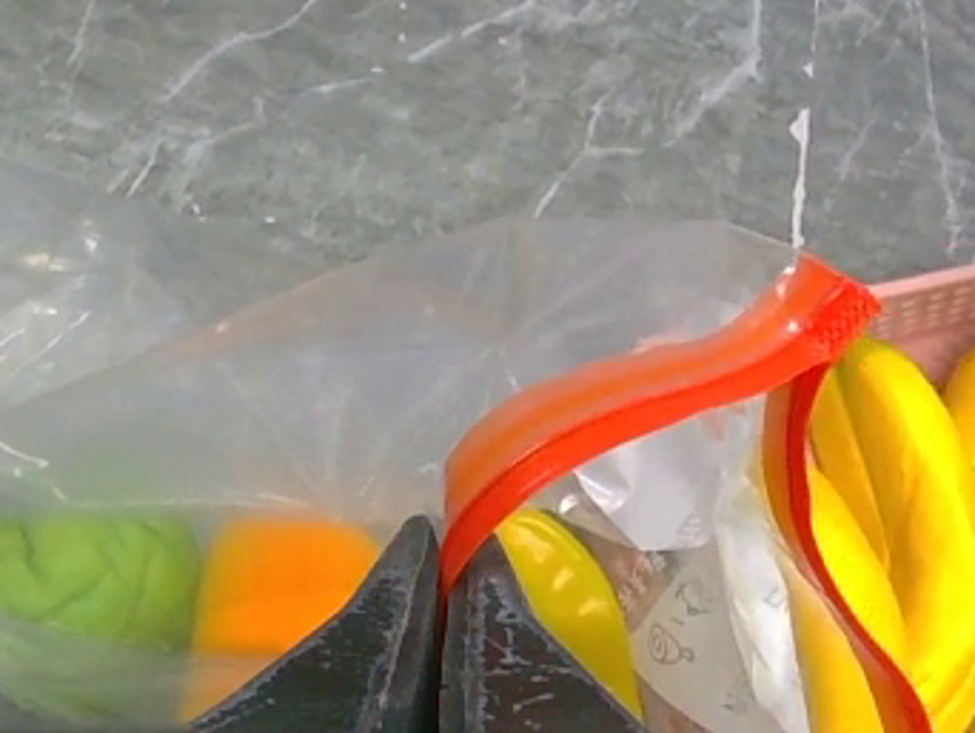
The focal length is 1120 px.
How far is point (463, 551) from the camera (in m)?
0.137
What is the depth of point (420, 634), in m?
0.112
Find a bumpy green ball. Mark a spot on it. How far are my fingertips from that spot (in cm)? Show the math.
Where the fingertips would meet: pixel (511, 556), depth ≈ 14.9 cm
Bumpy green ball: pixel (109, 577), depth ≈ 34.0 cm
Forward = object depth − fingertip depth = 34.0 − 14.9 = 19.1 cm
Right of the fingertips ≈ -12.1 cm
Down from the fingertips ≈ 3.1 cm
Total distance = √(forward² + right² + down²) = √(19.1² + (-12.1)² + 3.1²) = 22.8 cm
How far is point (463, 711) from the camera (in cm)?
9.1
